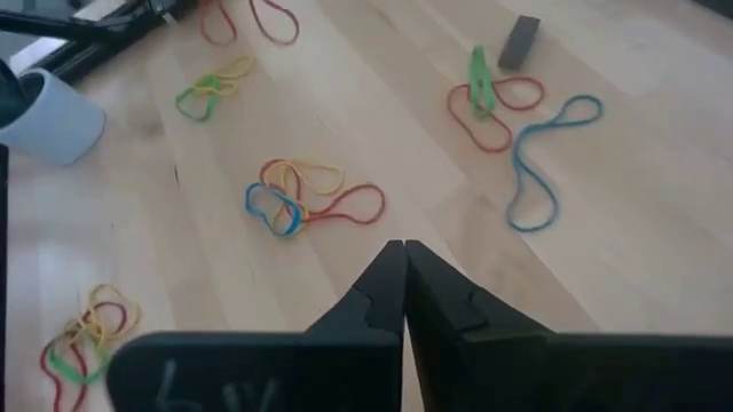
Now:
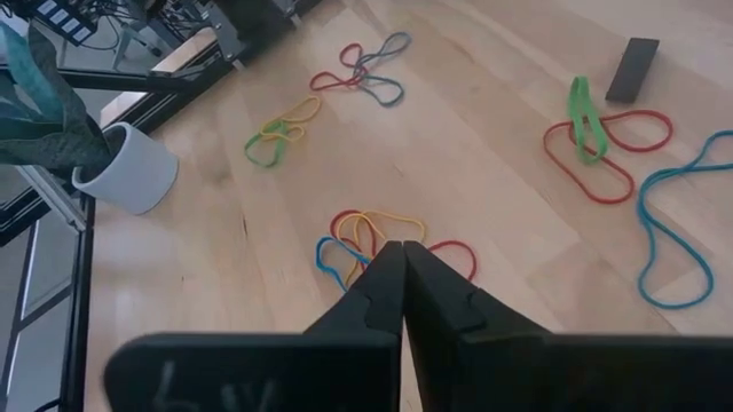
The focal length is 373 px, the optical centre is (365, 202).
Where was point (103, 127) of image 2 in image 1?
[18, 73]
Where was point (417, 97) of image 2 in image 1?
[342, 58]
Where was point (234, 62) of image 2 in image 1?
[164, 15]
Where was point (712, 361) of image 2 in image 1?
on the gripper
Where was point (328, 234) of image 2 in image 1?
[257, 180]
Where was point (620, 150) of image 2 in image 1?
[504, 108]
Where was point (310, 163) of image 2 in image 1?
[242, 117]
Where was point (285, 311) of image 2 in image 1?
[215, 251]
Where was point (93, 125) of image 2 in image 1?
[5, 69]
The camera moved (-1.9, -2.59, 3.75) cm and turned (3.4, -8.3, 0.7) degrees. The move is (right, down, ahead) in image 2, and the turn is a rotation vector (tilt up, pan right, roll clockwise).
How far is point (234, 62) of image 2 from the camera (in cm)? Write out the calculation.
Same point in image 1: (164, 15)
Lens distortion: small
Corrected for the turn = (164, 15) rotated by (-3.4, 8.3, -0.7) degrees = (231, 54)
Disparity in y = 54 - 62 = -8 px, too small to triangulate
Estimated depth ~ 53.1 cm
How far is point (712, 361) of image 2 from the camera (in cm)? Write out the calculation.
Same point in image 1: it moves with the camera, so can't triangulate
Estimated depth ~ 3.4 cm
